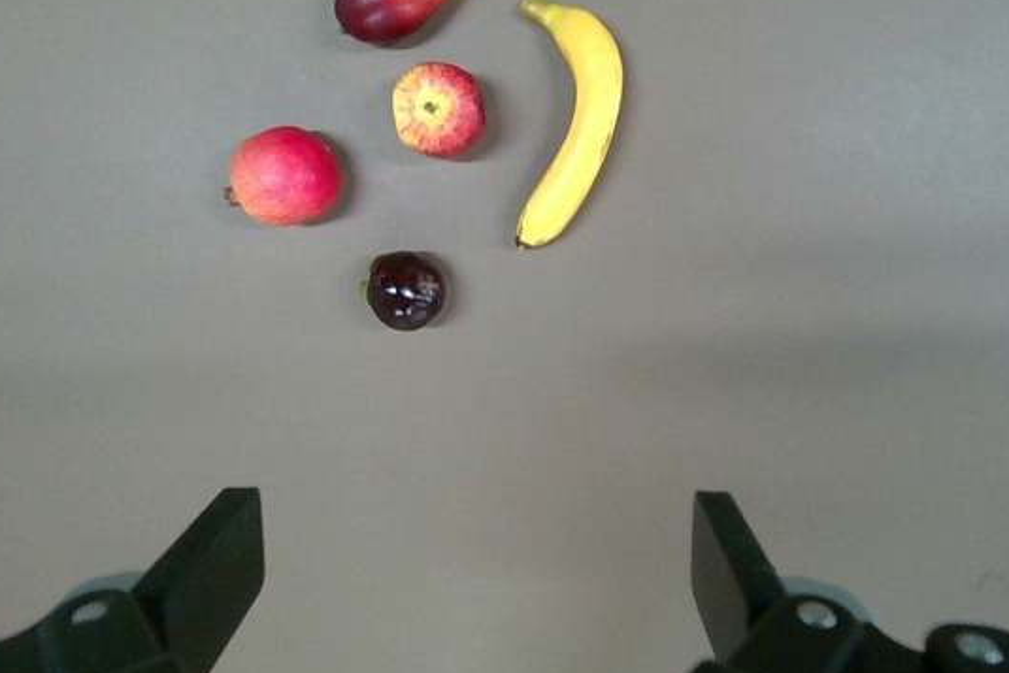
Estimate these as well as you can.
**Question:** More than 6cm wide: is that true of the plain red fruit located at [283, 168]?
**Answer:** yes

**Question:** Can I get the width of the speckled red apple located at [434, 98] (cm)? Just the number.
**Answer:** 6.3

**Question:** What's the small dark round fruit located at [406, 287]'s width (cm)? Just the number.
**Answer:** 6.1

